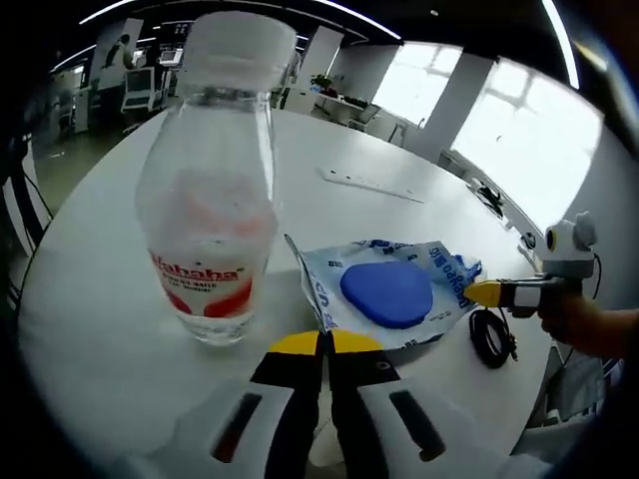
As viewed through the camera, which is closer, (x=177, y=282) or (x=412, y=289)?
(x=177, y=282)

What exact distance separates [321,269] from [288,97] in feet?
9.84

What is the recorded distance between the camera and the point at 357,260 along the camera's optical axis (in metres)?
0.22

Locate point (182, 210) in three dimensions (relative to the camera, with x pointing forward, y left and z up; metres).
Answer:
(0.048, 0.039, 0.007)

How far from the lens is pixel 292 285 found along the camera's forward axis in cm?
19.1

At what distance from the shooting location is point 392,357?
16.7cm

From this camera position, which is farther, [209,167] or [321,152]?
[321,152]

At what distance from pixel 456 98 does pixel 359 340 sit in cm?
350.9

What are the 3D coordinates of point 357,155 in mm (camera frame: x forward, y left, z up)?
(575, -93, 238)

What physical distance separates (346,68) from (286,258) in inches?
260.93

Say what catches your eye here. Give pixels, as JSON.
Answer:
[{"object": "water bottle", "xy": [208, 190]}, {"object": "coiled black cable", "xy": [491, 337]}, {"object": "white tabletop", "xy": [100, 299]}, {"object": "clear pouch", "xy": [384, 294]}]

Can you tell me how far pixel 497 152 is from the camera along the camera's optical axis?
1.76 metres

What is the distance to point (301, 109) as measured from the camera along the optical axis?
8.701 ft

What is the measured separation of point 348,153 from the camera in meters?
0.56

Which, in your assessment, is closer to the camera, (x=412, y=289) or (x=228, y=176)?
(x=228, y=176)

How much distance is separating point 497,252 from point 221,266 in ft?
2.48

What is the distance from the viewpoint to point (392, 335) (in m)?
0.15

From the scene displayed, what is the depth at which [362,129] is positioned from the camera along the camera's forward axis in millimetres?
2717
